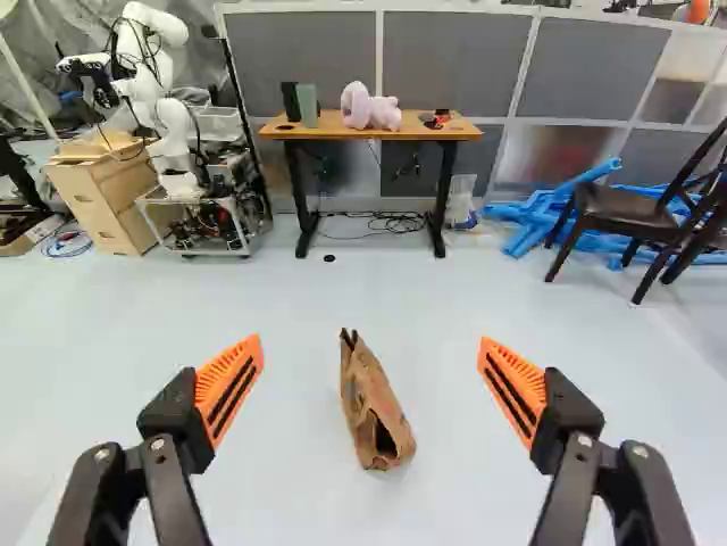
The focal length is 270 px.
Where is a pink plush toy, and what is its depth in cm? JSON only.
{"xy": [365, 110], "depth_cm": 127.8}
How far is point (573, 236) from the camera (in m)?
1.386
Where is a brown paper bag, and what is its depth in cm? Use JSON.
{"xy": [379, 444], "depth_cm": 77.3}
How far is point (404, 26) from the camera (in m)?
1.436
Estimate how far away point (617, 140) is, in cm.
179.9
